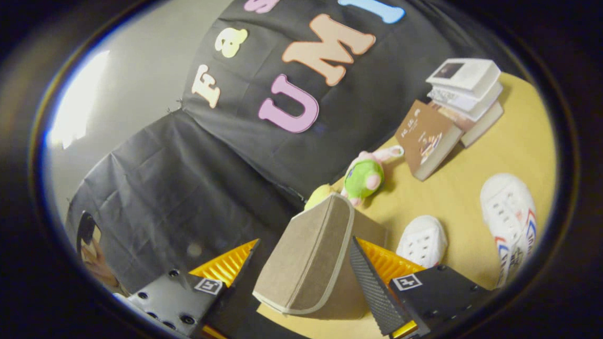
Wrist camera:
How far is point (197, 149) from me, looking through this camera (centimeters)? 97.6 cm
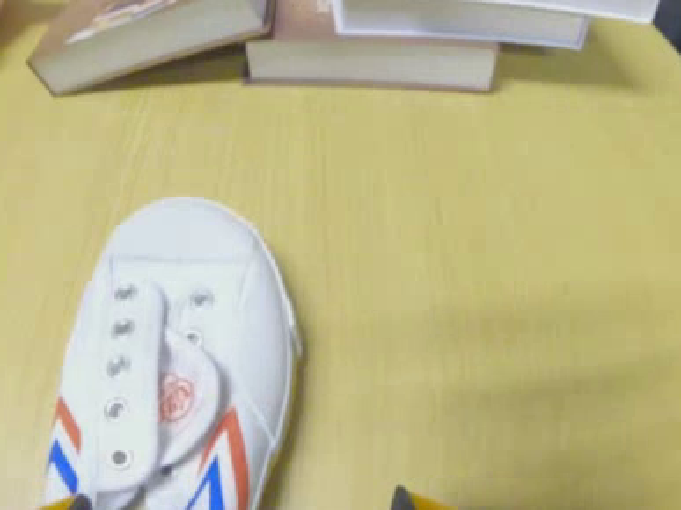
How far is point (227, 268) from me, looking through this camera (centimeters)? 22.1 cm
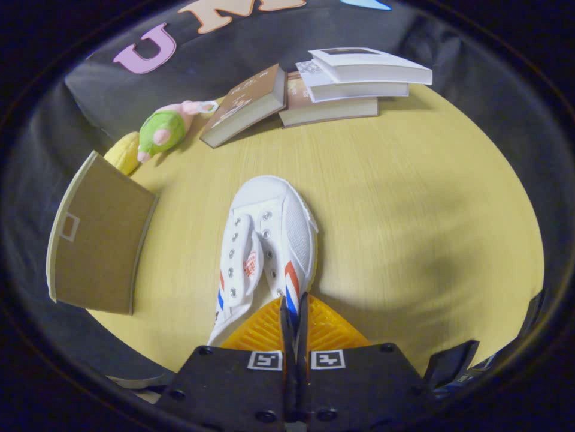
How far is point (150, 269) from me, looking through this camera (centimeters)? 26.2 cm
